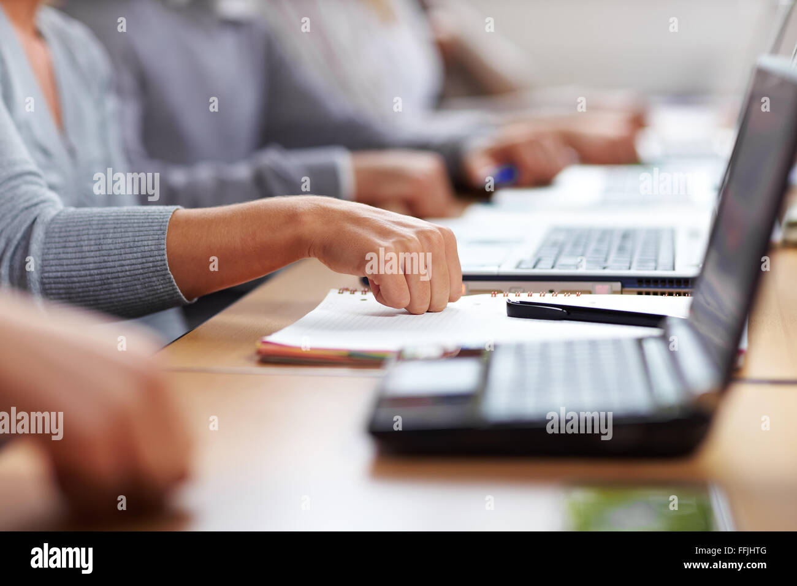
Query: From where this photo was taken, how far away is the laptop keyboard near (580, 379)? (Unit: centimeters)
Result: 77.5 cm
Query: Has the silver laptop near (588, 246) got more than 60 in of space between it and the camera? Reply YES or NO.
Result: NO
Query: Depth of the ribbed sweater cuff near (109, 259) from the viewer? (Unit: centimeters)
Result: 101.4 cm
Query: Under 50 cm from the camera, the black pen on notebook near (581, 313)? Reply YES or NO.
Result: NO
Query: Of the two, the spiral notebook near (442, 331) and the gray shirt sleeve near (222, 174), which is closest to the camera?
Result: The spiral notebook
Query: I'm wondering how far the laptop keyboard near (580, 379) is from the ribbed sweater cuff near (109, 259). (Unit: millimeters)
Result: 437 mm
